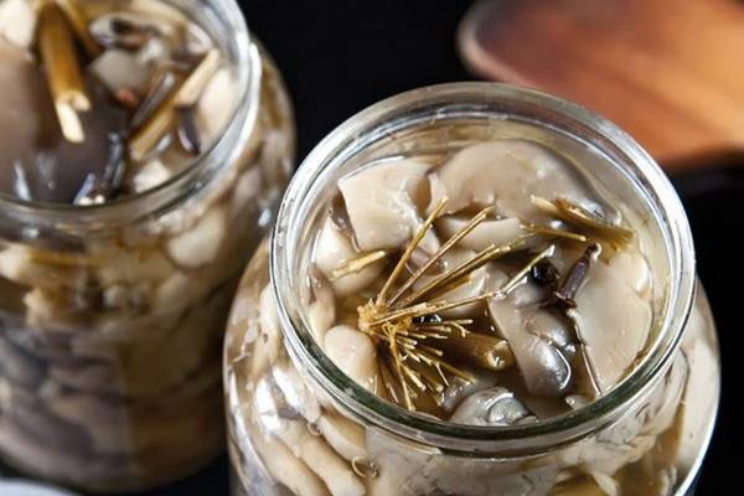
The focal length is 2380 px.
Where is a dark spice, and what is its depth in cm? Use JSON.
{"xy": [108, 177], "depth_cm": 49.9}
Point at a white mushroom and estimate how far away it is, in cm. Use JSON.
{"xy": [504, 177], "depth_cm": 46.3}
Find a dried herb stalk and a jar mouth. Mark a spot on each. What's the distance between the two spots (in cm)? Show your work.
Dried herb stalk: pixel (424, 326), depth ~ 44.3 cm
Jar mouth: pixel (490, 109), depth ~ 47.3 cm
Gap across the image ~ 4.4 cm
Depth gap = 47.3 - 44.3 = 3.0 cm
Straight-line distance = sqrt(gap across the image**2 + depth gap**2) = sqrt(4.4**2 + 3.0**2) = 5.3 cm
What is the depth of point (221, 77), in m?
0.51
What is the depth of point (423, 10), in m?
0.65
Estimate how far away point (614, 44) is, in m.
0.64
